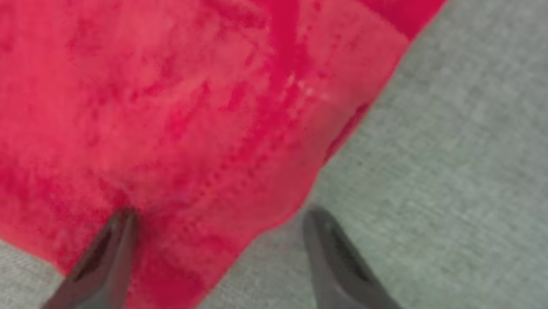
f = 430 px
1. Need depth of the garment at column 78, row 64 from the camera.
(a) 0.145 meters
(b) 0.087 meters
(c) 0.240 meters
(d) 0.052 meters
b
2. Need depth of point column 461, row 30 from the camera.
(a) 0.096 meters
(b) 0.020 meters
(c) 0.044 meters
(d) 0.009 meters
a
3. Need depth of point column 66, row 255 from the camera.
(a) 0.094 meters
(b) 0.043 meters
a
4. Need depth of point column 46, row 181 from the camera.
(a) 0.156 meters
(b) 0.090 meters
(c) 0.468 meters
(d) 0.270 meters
b
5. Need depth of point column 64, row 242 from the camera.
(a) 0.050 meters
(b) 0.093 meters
b
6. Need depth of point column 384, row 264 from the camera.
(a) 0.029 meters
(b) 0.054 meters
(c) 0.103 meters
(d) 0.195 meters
c
